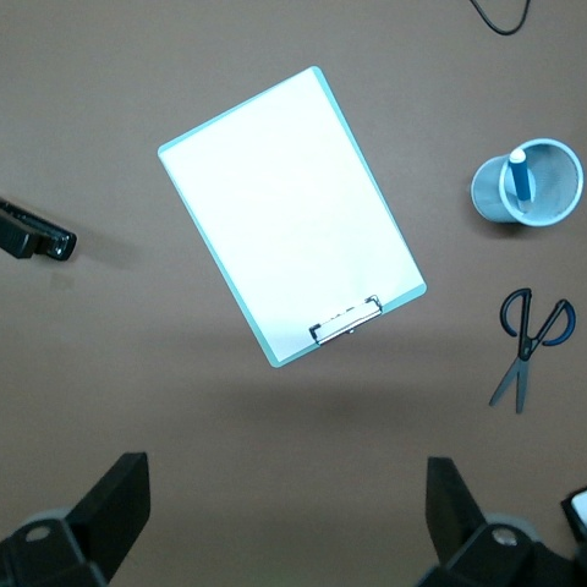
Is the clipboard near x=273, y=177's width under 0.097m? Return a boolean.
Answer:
false
